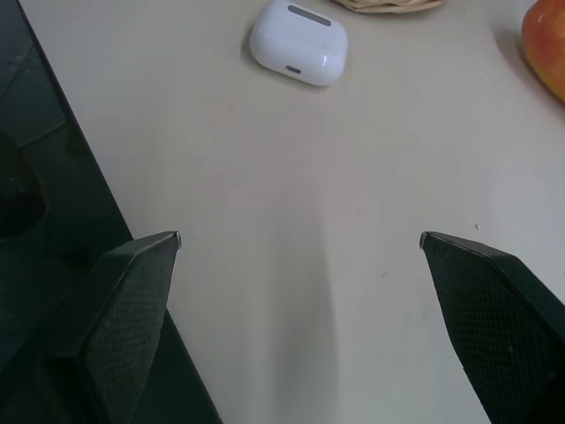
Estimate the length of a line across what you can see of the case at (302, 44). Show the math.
True span: about 5.8 cm
Opposite edges: (253, 24), (345, 62)
Span in the image = sqrt((345 - 253)^2 + (62 - 24)^2) = 100 px
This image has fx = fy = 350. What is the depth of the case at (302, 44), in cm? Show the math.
Depth = focal length * true span / span in the image = 350 * 5.8 / 100 = 20.3 cm
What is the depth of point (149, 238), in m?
0.09
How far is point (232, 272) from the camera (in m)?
0.15
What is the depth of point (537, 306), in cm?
6.0
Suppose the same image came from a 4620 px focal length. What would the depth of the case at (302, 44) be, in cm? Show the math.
Depth = focal length * true span / span in the image = 4620 * 5.8 / 100 = 268.0 cm
